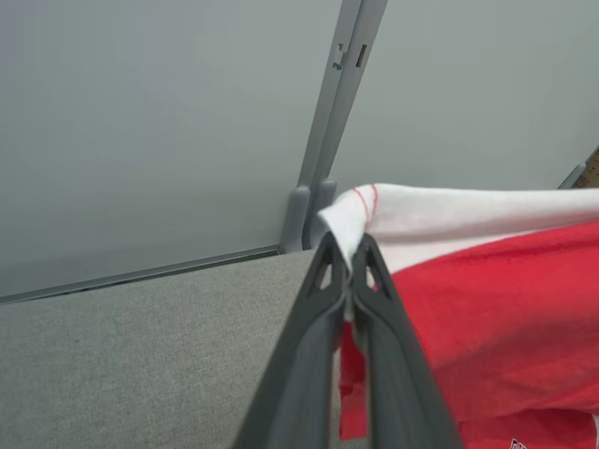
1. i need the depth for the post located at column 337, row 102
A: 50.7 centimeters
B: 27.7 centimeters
A
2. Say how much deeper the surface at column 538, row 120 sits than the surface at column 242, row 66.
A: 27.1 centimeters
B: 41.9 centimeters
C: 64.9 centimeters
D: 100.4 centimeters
A
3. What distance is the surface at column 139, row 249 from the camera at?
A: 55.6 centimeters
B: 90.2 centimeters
A
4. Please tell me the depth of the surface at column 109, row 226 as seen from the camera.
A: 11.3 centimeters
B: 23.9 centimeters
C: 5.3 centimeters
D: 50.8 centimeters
D
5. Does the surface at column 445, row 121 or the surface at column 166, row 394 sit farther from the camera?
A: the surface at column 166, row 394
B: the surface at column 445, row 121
B
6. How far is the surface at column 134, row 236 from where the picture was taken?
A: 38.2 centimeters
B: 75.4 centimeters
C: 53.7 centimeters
C
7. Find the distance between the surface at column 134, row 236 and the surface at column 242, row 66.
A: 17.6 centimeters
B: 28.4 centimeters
B
